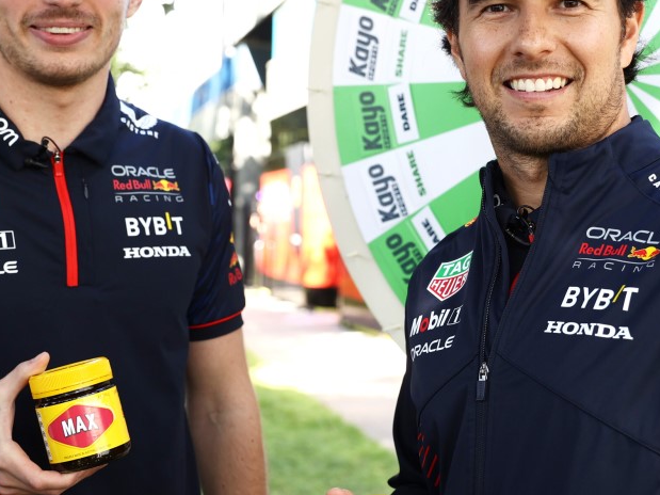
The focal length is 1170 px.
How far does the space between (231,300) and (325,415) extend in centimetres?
736

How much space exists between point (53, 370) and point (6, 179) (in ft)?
1.61

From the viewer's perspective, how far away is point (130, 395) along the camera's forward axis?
2160 mm

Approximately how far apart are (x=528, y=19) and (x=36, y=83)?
93 centimetres

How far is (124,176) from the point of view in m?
2.26

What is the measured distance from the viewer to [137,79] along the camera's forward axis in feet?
98.9

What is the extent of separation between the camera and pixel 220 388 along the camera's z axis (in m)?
2.41

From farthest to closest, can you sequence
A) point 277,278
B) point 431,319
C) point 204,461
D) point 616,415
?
point 277,278 > point 204,461 > point 431,319 > point 616,415

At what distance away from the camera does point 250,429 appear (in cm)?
242

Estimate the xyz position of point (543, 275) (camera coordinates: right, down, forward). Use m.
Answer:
(0.31, 0.04, 1.70)

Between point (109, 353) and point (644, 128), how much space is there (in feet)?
3.36

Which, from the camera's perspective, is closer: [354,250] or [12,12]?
[12,12]

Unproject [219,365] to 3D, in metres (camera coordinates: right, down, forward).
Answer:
(-0.22, 0.24, 2.41)

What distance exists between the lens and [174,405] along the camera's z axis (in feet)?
7.31

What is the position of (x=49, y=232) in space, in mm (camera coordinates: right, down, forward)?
(-502, -28, 2148)

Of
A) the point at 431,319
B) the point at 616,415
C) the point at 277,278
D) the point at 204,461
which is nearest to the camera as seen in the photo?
the point at 616,415

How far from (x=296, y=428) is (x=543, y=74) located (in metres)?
7.60

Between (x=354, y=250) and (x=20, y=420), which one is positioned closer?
(x=20, y=420)

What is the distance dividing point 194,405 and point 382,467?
548cm

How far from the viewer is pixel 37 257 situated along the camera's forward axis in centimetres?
212

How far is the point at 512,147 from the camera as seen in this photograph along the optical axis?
1.83 meters

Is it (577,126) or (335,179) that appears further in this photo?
(335,179)

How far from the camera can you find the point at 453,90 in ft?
8.74
